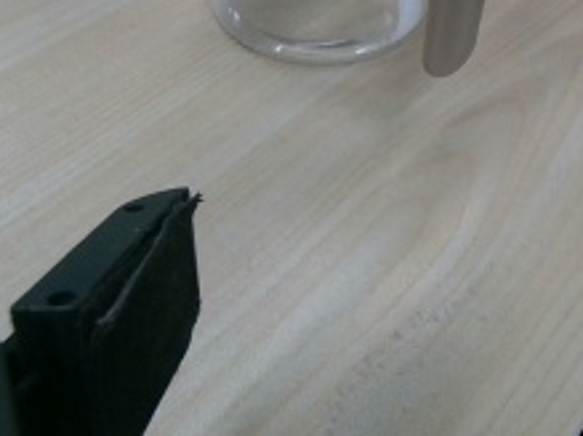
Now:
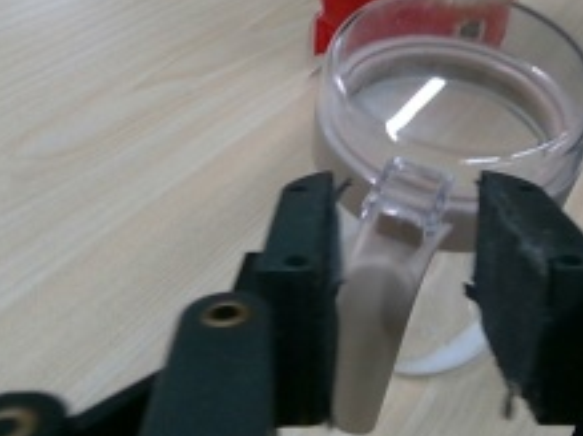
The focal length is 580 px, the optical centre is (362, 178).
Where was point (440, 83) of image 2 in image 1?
out of view
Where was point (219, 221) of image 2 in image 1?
[201, 31]
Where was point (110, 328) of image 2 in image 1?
[51, 138]
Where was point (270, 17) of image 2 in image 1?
out of view
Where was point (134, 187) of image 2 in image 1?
out of view
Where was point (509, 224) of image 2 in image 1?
on the gripper
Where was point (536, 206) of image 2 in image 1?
on the gripper
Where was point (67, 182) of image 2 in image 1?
out of view
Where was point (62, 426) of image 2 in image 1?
on the gripper
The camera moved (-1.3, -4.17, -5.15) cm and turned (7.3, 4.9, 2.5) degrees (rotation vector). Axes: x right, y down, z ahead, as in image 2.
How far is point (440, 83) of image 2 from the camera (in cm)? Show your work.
Same point in image 1: out of view, so can't triangulate
Depth ≈ 18.7 cm
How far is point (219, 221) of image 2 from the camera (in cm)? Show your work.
Same point in image 1: (201, 31)
Lens distortion: small
With the camera's turn undone = (201, 31) rotated by (-7.3, -4.9, -2.5) degrees = (146, 113)
Disparity in y = 113 − 221 = -108 px
Pixels from centre = 113 − 178 = -65 px
Depth = (focal length × move down − pixels from centre × move ahead) ÷ disparity = (580 × (-4.17) − (-65) × (-5.15)) ÷ (-108) = (-2418.6 − 334.75) ÷ (-108) = -2753.35 ÷ (-108) = 25.5 cm
